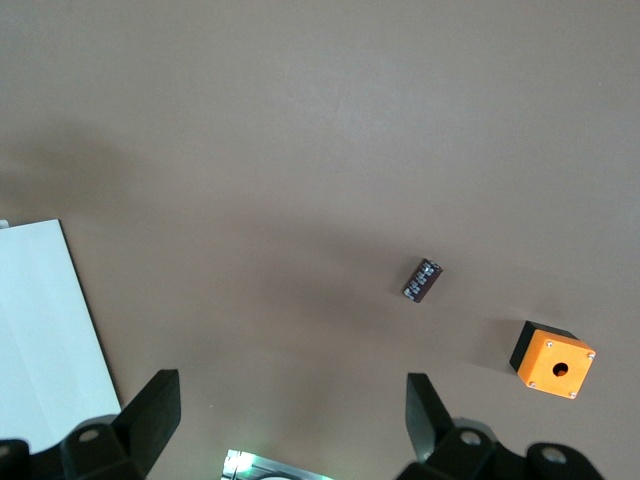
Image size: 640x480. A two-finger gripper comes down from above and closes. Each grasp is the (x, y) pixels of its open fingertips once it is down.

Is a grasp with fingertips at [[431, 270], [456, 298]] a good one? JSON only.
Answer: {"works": false, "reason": "finger_hits_object"}

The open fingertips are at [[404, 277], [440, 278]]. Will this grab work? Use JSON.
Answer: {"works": true}

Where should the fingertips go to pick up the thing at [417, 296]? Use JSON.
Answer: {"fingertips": [[408, 270], [434, 286]]}

